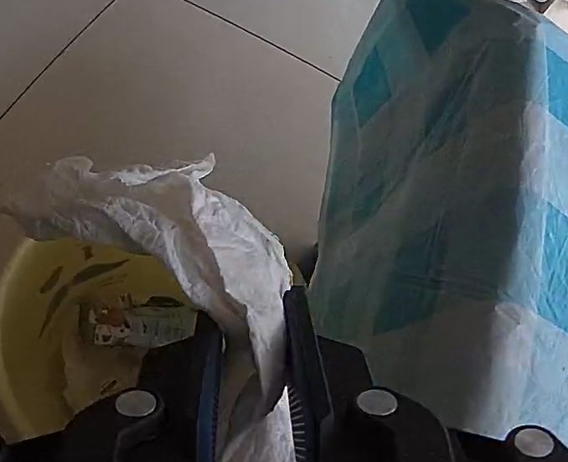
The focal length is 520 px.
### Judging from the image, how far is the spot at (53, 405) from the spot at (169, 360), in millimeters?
434 mm

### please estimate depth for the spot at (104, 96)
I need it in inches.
25.9 in

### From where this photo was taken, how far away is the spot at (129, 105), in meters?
0.665 m

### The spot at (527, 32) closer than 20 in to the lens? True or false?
true

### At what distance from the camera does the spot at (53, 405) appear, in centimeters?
44.9 cm

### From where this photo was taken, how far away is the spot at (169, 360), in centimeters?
9.4 cm

